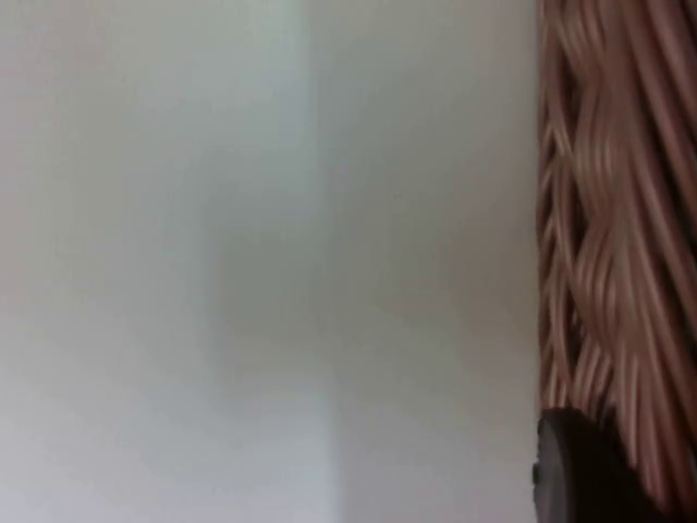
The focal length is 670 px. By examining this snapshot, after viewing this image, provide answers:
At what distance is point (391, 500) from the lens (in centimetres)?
15.4

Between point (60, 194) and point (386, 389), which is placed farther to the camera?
point (386, 389)

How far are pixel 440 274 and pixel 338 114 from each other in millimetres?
42

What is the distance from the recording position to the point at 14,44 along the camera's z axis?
0.12 meters

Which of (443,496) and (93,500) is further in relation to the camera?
(443,496)

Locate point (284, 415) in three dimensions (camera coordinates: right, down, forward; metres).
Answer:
(-0.015, 0.031, 0.145)

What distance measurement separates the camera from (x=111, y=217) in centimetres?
13.1

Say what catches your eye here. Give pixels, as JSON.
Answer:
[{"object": "weave", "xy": [615, 218]}]

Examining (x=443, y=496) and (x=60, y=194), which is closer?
(x=60, y=194)

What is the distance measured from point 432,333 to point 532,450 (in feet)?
0.13

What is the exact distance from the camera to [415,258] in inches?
5.85

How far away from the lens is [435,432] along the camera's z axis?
0.15 m

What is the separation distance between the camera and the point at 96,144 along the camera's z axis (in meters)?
0.13

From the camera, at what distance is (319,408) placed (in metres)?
0.15

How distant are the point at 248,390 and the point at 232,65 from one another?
67 mm

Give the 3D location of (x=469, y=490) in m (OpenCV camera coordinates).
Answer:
(0.028, 0.051, 0.159)

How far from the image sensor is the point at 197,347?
0.14 m

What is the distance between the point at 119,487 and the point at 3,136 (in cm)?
7.2
